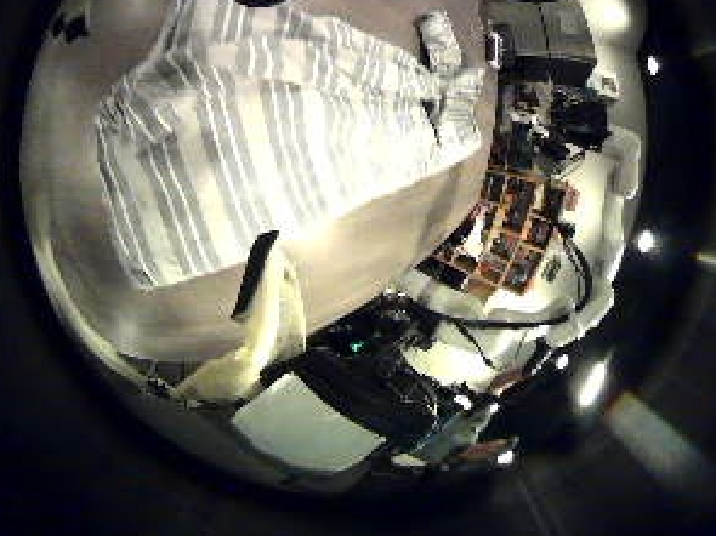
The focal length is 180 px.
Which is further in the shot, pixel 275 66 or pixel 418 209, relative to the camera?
pixel 418 209

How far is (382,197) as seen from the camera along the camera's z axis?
29.3 centimetres

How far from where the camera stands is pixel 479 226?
1.656m

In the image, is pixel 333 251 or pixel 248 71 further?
pixel 333 251

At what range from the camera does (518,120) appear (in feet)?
3.690

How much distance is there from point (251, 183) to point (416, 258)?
18.73 inches

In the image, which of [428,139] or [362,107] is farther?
[428,139]

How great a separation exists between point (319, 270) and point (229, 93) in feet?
0.842

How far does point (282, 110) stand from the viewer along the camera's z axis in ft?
0.364

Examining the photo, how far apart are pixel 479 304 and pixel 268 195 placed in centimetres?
62.2

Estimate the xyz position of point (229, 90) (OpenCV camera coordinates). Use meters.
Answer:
(-0.109, -0.122, 0.077)

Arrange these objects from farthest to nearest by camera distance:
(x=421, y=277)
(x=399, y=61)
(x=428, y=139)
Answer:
1. (x=421, y=277)
2. (x=428, y=139)
3. (x=399, y=61)

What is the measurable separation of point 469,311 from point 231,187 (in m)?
0.633

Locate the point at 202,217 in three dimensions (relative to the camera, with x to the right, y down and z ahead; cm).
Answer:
(-13.3, -2.6, 12.8)

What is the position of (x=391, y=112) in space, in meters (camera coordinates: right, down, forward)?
(0.049, -0.195, 0.178)

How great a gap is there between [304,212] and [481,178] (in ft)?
2.961

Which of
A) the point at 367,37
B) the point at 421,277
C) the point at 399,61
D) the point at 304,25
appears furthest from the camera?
the point at 421,277

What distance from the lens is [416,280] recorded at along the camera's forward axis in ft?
2.101

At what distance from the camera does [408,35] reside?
115 millimetres

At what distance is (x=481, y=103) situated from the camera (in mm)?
392

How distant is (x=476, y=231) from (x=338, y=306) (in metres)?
1.771

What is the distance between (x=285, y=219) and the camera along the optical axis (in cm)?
17.6

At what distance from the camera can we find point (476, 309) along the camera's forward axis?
0.534m
